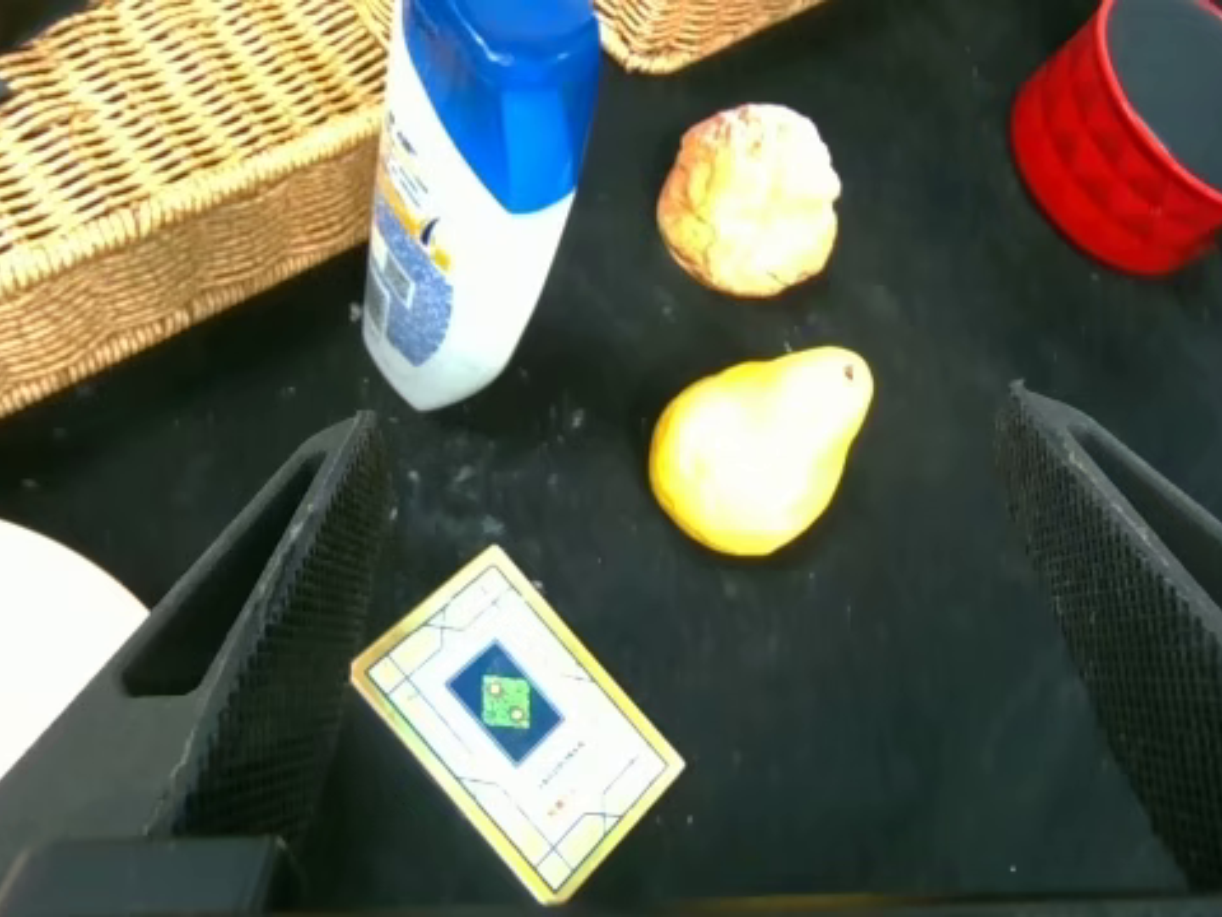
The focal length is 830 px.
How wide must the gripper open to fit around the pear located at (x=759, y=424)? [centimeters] 6.5 centimetres
